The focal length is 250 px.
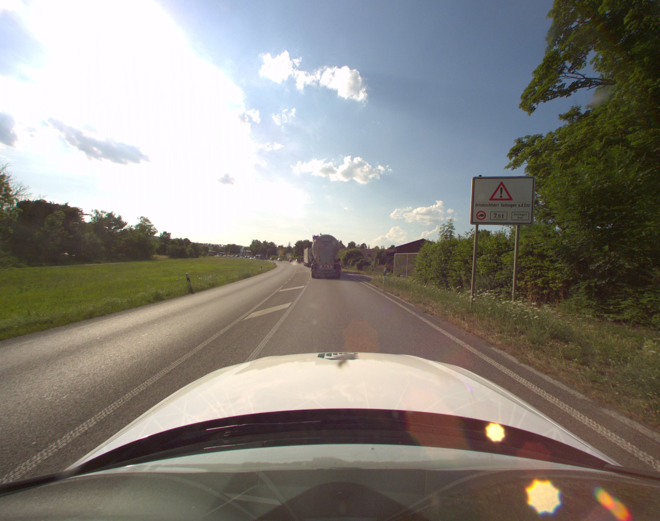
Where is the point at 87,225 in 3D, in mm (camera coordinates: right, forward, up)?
(-61940, 62027, 8457)

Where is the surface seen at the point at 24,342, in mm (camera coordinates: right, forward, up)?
(-6226, 4960, -1653)

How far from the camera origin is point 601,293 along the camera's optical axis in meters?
6.30

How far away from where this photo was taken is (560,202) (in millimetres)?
6778

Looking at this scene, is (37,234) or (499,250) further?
(37,234)

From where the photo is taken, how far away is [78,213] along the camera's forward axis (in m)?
55.1

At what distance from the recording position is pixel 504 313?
5.38 m

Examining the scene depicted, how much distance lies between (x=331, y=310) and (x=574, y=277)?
676 centimetres

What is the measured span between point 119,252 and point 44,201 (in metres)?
22.9

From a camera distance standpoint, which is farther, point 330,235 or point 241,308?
point 330,235

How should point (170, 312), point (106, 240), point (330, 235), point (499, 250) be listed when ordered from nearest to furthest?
point (170, 312)
point (499, 250)
point (330, 235)
point (106, 240)

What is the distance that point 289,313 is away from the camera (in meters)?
7.26

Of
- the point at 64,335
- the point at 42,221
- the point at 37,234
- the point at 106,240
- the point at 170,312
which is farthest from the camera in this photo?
the point at 106,240

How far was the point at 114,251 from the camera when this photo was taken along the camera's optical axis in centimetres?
6927

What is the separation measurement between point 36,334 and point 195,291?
806 cm

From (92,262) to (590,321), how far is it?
2762 inches

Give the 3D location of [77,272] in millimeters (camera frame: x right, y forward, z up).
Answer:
(-32198, 30939, -1624)

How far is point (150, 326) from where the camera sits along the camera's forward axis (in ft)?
19.6

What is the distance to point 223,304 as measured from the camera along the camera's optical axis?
8.90m

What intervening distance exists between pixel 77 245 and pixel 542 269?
7219 cm

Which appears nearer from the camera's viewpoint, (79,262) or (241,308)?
(241,308)

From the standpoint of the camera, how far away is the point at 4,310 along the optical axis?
389 inches

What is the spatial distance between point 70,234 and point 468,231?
6814cm
